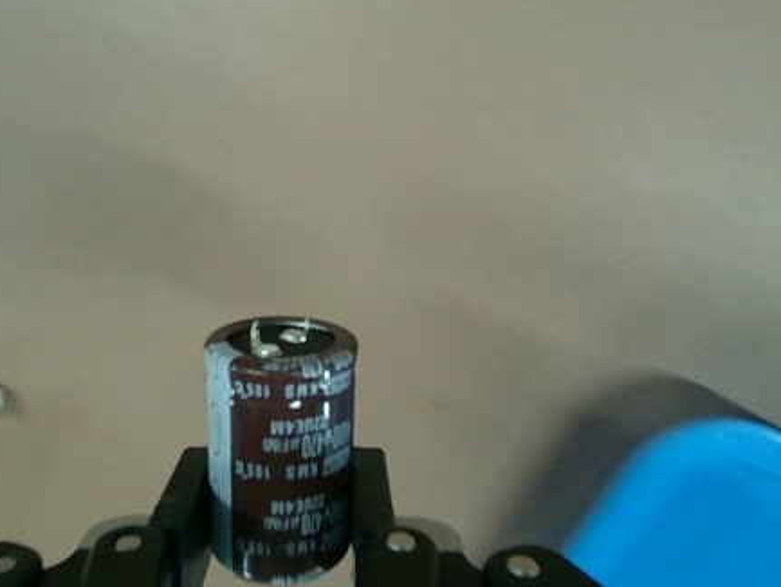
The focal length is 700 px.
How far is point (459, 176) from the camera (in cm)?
26.5
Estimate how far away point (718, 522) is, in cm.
27.4
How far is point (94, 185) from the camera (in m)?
0.286
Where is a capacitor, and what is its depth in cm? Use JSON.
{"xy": [284, 445], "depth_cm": 12.9}
